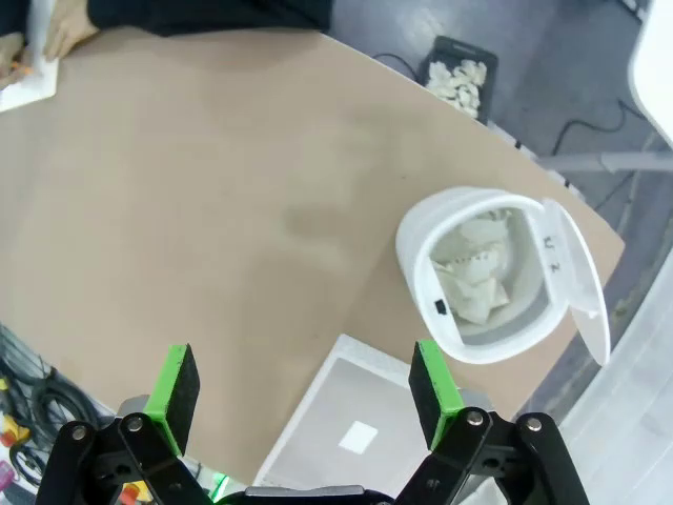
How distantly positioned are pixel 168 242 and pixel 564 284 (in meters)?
0.42

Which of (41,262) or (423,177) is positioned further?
(41,262)

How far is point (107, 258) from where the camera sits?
434 millimetres

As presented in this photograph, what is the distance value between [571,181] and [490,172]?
1.10 meters

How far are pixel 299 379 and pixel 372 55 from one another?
1106mm

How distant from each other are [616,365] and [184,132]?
1.69 meters

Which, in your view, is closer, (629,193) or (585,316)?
(585,316)

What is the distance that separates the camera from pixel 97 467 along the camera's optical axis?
8.0 centimetres

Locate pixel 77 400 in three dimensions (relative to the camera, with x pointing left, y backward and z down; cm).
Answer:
(56.4, -65.9, 30.0)

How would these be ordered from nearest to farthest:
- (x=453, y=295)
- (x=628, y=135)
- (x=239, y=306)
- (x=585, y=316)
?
1. (x=585, y=316)
2. (x=453, y=295)
3. (x=239, y=306)
4. (x=628, y=135)

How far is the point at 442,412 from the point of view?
0.10 metres

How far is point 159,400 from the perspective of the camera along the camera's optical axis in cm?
10.0

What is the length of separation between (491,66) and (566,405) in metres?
1.39

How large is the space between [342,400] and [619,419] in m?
1.31

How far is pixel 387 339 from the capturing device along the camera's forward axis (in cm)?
44.2

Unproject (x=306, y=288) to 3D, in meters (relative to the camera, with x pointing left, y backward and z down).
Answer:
(0.034, -0.431, 0.030)

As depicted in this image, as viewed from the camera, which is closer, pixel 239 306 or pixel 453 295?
pixel 453 295

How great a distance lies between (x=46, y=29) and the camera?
13.86 inches

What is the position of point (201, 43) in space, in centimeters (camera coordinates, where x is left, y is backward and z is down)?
(15.3, -36.6, -24.7)

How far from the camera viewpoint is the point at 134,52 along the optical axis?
1.206ft

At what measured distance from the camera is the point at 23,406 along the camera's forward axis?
0.65 metres

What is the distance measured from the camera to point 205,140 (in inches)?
15.51

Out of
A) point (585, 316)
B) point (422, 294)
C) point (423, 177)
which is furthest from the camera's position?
point (423, 177)
